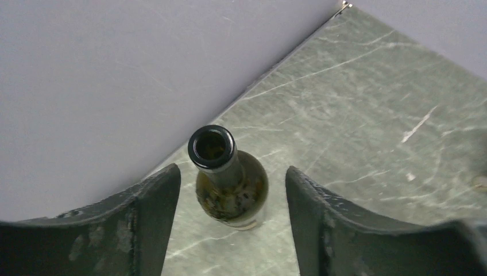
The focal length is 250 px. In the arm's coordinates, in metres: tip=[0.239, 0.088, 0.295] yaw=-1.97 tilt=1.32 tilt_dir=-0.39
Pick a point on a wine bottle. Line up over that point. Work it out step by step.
Wine bottle: at (235, 213)
Going straight down, the gripper lands at: (238, 195)
Error right in the picture ≈ -0.003 m
Error up in the picture ≈ -0.012 m
Picture right, in the arm's axes = (cos(yaw), sin(yaw)) = (cos(-1.97), sin(-1.97)) = (-0.389, -0.921)
Picture up, in the arm's axes = (-sin(yaw), cos(yaw)) = (0.921, -0.389)
Move = error right * picture right + error up * picture up = -0.003 * (-0.389, -0.921) + (-0.012) * (0.921, -0.389) = (-0.010, 0.007) m
New position = tip + move = (0.239, 0.088) + (-0.010, 0.007) = (0.229, 0.095) m
Length of the move = sqrt((-0.010)^2 + 0.007^2) = 0.012 m
Lined up already (within 0.02 m)? 0.012 < 0.02, so yes
